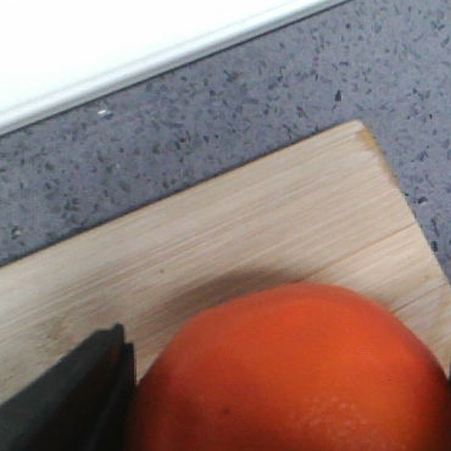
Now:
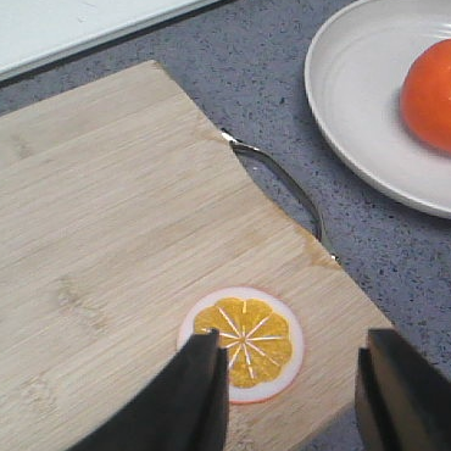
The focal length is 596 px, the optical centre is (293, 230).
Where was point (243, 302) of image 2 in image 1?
out of view
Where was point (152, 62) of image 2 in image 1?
[358, 122]
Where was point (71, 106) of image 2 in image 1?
[178, 240]
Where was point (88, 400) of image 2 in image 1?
out of view
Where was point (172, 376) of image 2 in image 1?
on the gripper
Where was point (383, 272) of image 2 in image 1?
out of view
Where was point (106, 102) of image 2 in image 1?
[253, 237]
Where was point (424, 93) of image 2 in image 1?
out of view
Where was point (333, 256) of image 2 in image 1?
out of view
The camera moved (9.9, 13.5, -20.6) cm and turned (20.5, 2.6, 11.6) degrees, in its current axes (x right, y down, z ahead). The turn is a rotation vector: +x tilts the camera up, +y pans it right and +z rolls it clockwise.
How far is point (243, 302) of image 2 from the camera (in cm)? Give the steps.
Match in image 1: out of view, so can't triangulate
Depth by eye ≈ 28.9 cm
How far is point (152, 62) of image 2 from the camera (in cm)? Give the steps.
Match in image 1: (358, 122)
Lens distortion: small
Corrected for the turn = (358, 122) rotated by (-20.5, -2.6, -11.6) degrees = (329, 328)
Shift in y = 328 - 62 = 266 px
Pixels from centre = 328 - 230 = 98 px
Depth = (focal length * move down - pixels from centre * move ahead) / shift = (596 * 13.5 - 98 * (-20.6)) / 266 = (8046 - (-2018.8)) / 266 = 10064.8 / 266 = 37.8 cm
